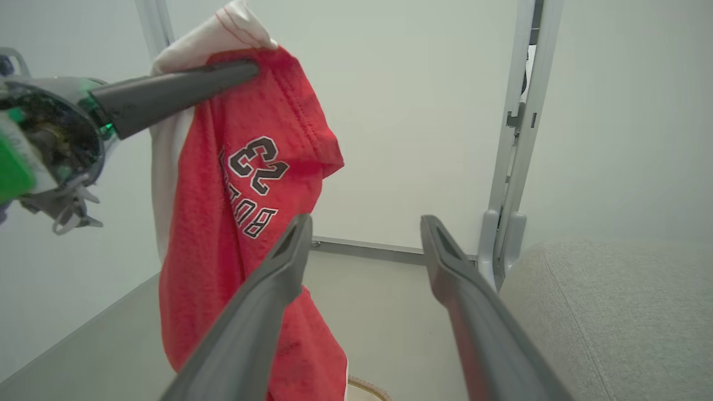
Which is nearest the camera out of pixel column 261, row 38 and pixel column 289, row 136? Pixel column 261, row 38
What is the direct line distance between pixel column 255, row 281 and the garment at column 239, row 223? 3.3 inches
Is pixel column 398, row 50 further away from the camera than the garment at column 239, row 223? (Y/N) Y
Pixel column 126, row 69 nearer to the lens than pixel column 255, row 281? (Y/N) N
